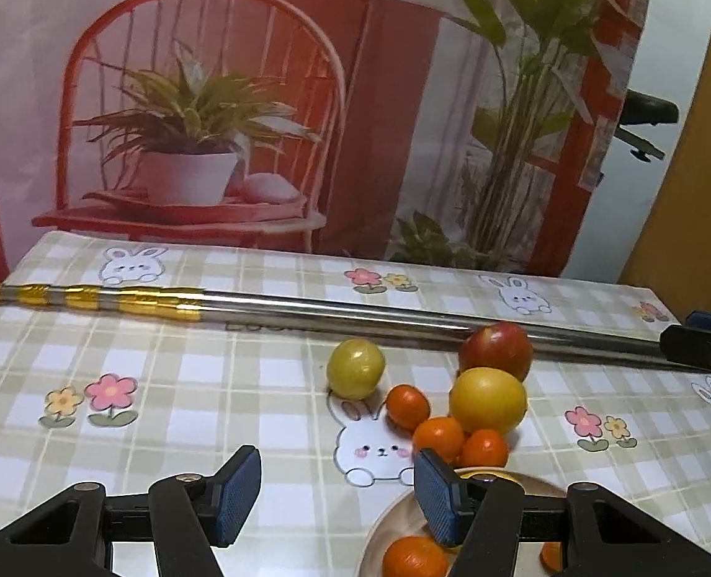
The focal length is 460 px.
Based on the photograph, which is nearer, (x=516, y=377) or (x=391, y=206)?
(x=516, y=377)

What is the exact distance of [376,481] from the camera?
28.6 centimetres

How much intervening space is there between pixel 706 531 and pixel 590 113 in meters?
0.655

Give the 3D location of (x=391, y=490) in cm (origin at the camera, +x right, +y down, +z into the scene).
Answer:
(2.4, 13.1, 28.1)

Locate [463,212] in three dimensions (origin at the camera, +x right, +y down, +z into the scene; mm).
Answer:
(176, -127, 743)

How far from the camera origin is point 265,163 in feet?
2.067

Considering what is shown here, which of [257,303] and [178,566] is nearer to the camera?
[178,566]

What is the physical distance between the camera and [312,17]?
527 millimetres

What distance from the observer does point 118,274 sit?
1.396 ft

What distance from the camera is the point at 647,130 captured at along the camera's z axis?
87.1 centimetres

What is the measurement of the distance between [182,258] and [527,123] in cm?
55.1

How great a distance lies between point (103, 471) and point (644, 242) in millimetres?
792

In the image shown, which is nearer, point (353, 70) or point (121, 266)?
point (121, 266)

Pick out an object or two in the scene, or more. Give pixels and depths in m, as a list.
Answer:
- orange [414, 559]: 0.209 m
- yellow lemon [488, 400]: 0.311 m
- wooden plate [394, 522]: 0.241 m
- red apple [497, 351]: 0.356 m
- greenish-yellow fruit [355, 367]: 0.327 m
- printed backdrop [219, 82]: 0.549 m

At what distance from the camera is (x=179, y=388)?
1.050 feet

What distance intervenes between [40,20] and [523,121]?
0.712 metres

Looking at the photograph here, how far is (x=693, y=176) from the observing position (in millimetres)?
559

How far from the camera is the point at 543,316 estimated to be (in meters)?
0.514
